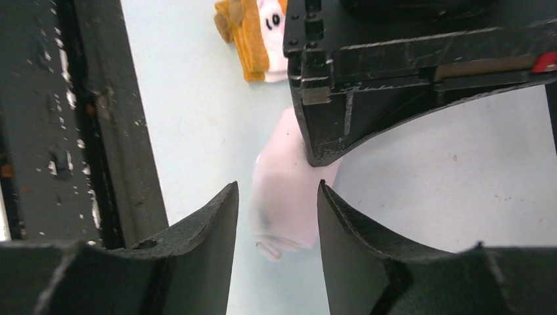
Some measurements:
The estimated depth of the surface at (210, 167) from the camera is twenty centimetres.
The estimated depth of the surface at (140, 184) from the camera is nineteen centimetres.
The estimated depth of the surface at (240, 28) from the camera is twenty centimetres.
The estimated depth of the surface at (38, 212) from the camera is seventeen centimetres.
